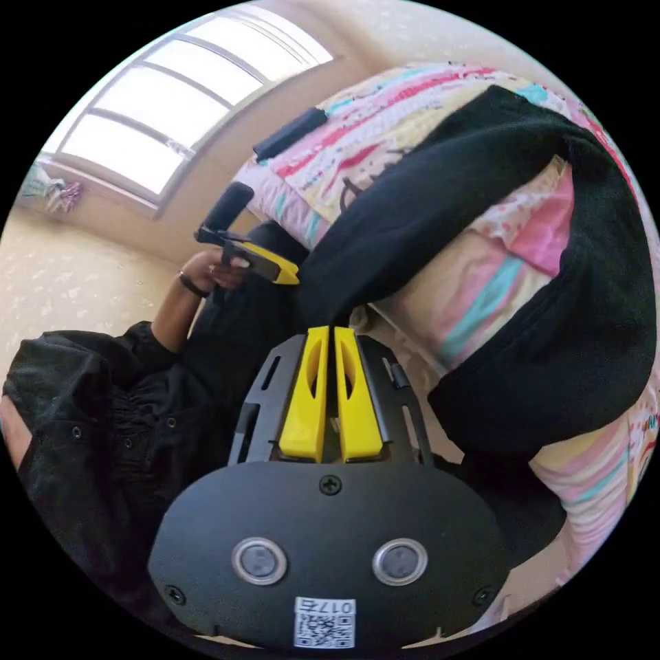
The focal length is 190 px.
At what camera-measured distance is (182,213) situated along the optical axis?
3.794 feet

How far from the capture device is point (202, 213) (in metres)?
1.267
